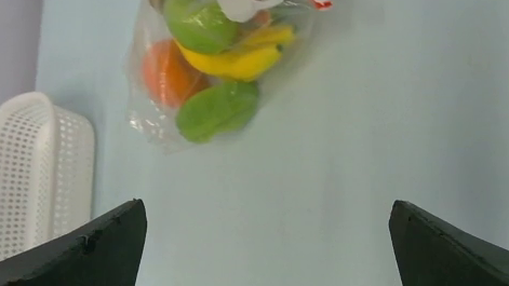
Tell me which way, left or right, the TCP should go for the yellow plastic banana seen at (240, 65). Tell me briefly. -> Should be left.
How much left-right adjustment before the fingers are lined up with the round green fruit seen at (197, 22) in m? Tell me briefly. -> Around 0.066 m to the left.
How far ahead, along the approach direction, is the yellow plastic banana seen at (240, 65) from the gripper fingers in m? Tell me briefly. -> About 0.270 m along the axis.
